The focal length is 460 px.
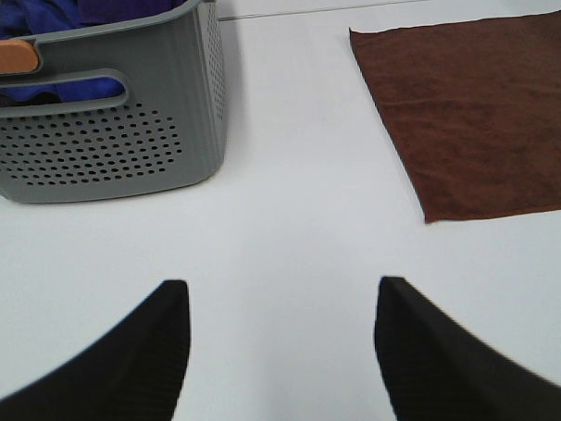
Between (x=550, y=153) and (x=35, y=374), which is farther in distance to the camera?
(x=550, y=153)

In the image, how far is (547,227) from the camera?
1.412 ft

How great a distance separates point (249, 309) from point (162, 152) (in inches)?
6.44

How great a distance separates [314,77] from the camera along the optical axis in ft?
1.910

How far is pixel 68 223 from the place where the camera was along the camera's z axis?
450 mm

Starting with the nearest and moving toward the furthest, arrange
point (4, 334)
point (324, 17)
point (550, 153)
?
point (4, 334) → point (550, 153) → point (324, 17)

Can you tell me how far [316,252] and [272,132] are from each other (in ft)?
0.551

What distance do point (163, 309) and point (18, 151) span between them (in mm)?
363

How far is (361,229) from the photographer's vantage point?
0.435 metres

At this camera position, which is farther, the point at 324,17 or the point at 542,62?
the point at 324,17

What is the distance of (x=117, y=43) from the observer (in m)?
0.324

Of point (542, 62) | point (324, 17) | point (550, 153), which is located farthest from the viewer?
point (324, 17)

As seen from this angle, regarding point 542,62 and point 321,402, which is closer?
point 321,402

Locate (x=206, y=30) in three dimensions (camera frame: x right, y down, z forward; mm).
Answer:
(-65, -159, 398)

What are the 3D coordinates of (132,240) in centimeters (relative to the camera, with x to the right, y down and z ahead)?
(-14.0, 2.8, 43.5)

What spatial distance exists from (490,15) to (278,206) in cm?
46.1

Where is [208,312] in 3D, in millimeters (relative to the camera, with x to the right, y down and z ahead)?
(-60, 85, 387)

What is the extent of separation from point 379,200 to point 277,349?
0.180 metres

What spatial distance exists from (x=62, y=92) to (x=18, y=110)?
1.47 inches

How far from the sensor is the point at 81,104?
0.358 metres

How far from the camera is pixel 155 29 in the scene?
12.71 inches

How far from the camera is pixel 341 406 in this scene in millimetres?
340

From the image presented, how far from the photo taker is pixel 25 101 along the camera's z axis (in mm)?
356
